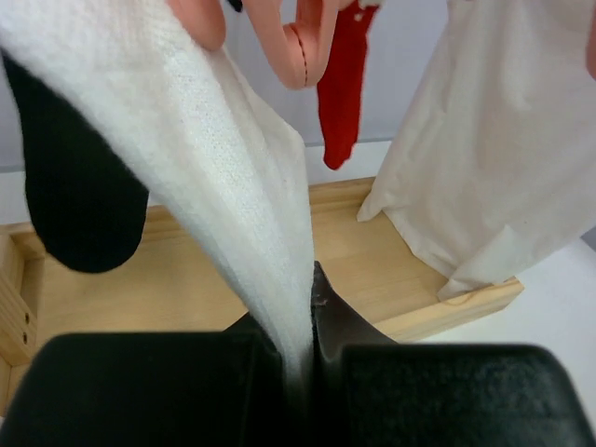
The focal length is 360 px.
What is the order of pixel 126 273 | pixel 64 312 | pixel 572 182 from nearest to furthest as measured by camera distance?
pixel 572 182
pixel 64 312
pixel 126 273

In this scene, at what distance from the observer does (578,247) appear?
0.610 meters

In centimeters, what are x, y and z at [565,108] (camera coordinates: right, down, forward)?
(24.0, -10.5, 32.8)

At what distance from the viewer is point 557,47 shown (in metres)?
0.322

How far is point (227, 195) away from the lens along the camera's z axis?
0.207ft

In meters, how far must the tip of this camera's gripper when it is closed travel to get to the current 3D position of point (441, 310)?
0.307

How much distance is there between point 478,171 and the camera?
0.426 metres

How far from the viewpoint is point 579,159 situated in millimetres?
323

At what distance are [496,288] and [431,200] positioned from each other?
0.445 ft

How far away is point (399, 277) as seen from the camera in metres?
0.487

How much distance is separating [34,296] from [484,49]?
0.532 metres

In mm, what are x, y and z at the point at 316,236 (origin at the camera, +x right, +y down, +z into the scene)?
(19, 17, 513)

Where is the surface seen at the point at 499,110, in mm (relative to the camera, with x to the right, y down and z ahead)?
(206, -119, 377)

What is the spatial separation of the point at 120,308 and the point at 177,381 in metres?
0.409

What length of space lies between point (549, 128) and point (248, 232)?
0.381m

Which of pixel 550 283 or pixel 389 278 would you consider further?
pixel 550 283

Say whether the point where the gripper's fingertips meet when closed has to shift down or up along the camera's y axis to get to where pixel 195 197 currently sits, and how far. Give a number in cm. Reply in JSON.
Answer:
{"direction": "up", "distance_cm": 2.3}

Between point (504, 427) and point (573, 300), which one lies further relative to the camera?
point (573, 300)

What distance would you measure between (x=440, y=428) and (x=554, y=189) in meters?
0.395

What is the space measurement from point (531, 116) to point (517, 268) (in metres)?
0.165

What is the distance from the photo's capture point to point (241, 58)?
55.1 cm

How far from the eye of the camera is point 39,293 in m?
0.384

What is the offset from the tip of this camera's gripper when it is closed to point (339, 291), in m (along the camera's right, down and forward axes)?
(0.045, 0.066, 0.305)

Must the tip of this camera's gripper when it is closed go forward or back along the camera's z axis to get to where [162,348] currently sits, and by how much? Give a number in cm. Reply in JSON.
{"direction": "back", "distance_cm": 11.5}

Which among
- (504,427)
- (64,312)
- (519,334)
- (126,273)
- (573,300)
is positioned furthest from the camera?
(573,300)

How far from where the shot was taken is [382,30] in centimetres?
59.6

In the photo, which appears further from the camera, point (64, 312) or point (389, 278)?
point (389, 278)
